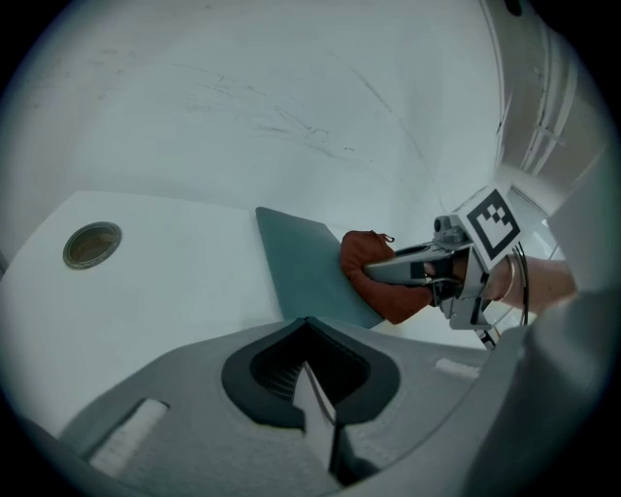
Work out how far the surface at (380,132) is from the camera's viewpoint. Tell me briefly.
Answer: Roughly 25.4 centimetres from the viewpoint.
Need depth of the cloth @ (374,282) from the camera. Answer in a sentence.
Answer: It's roughly 17.2 centimetres from the lens.
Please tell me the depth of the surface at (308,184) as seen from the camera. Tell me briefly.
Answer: About 27.3 centimetres.
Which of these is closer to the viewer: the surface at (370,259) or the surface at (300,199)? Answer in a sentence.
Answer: The surface at (370,259) sits closer.
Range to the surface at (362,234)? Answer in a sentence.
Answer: The depth is 20.5 centimetres.
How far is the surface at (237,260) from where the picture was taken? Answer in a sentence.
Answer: It's 15.0 centimetres away.
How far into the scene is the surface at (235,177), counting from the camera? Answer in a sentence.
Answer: I'd say 20.7 centimetres.
